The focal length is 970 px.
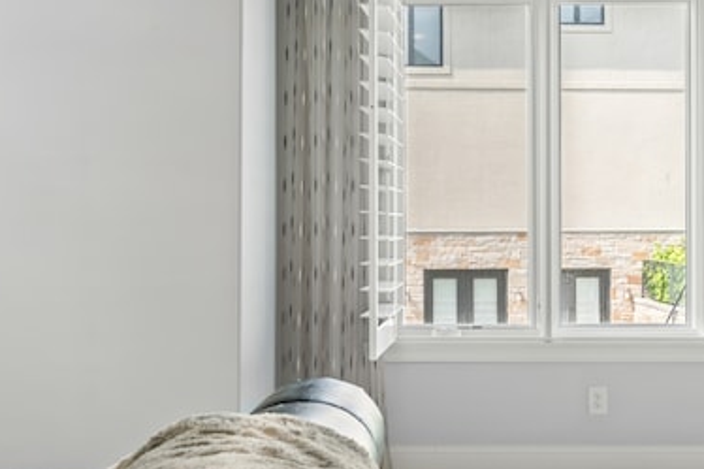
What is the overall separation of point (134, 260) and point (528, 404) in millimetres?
1674

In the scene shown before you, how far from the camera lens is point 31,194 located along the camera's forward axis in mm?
3187

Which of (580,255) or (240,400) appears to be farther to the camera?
(580,255)

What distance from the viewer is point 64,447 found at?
126 inches

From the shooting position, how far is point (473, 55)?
400cm

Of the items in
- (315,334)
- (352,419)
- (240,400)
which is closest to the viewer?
(352,419)

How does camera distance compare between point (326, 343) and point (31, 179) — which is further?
point (326, 343)

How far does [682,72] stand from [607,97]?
326 millimetres

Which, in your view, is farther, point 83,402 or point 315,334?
point 315,334

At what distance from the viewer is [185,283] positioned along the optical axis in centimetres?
316

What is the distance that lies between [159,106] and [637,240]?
78.5 inches

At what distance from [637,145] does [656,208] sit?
10.5 inches

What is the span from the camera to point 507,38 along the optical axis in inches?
156

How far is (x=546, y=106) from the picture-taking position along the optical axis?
3917mm

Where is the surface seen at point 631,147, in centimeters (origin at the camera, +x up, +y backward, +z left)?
(36, -393, -115)

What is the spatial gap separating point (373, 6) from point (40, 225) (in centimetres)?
129

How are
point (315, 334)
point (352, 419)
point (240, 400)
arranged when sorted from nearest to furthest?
point (352, 419) < point (240, 400) < point (315, 334)

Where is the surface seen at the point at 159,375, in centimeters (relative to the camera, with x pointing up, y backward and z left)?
(-45, -317, 61)

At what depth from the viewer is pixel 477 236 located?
400 centimetres

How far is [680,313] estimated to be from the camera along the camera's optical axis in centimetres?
392

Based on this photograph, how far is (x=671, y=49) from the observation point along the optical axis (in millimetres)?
3900

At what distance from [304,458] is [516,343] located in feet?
9.75

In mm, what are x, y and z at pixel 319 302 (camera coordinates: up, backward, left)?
(-263, -3825, 125)
